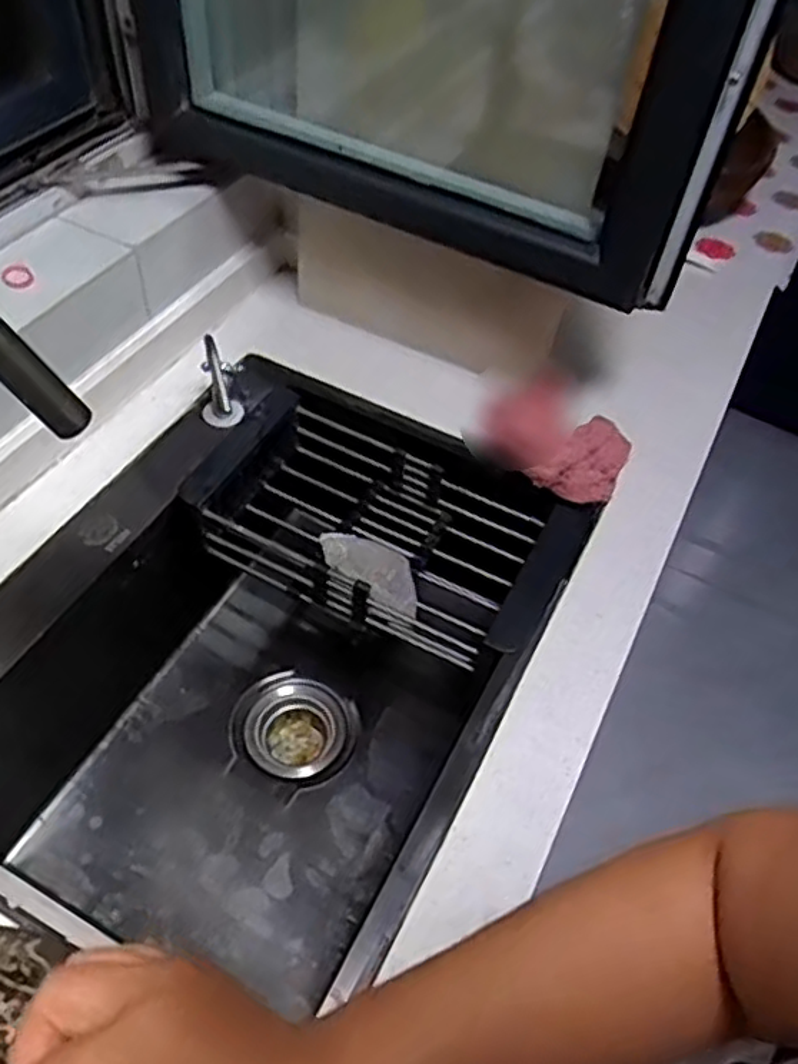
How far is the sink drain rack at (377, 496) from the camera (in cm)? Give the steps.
Edge pixels: (215, 451), (548, 603)
True size: about 37.7 cm
Apparent size = sqrt((548 - 215)^2 + (603 - 451)^2) = 366 px
Focal length: about 810 px
Distance from the camera = focal length * true size / apparent size = 810 * 37.7 / 366 = 83.4 cm
